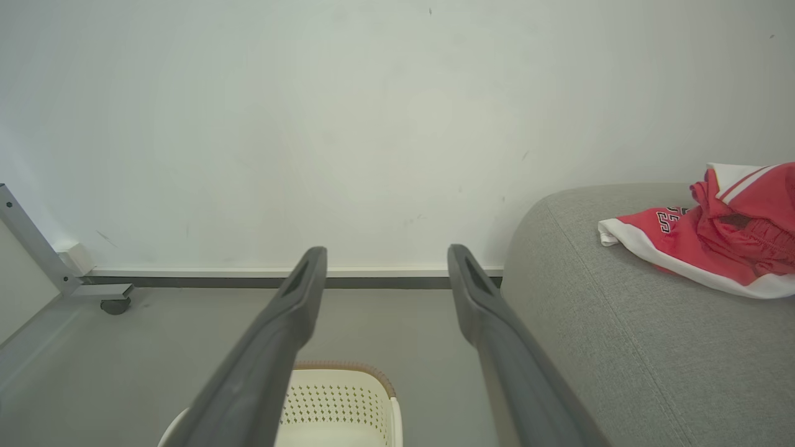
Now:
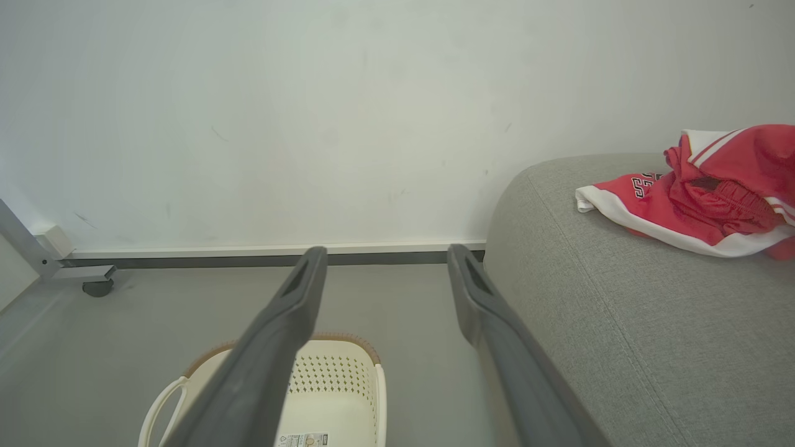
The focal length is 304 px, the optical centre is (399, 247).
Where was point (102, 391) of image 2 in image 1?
[113, 412]
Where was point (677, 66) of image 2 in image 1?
[697, 97]
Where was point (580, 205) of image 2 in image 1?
[603, 238]
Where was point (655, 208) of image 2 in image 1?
[683, 244]
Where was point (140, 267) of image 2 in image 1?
[157, 286]
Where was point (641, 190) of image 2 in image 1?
[667, 225]
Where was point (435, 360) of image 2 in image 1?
[449, 392]
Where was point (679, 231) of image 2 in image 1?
[709, 270]
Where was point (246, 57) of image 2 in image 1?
[270, 88]
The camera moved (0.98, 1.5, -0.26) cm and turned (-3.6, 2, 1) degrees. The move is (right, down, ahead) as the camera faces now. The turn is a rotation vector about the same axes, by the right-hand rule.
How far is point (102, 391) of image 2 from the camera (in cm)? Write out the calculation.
In image 1: (113, 412)
Lens distortion: too large to triangulate
Estimated depth ≈ 58.7 cm
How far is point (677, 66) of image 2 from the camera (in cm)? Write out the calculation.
In image 1: (697, 97)
Lens distortion: too large to triangulate
Estimated depth ≈ 51.8 cm
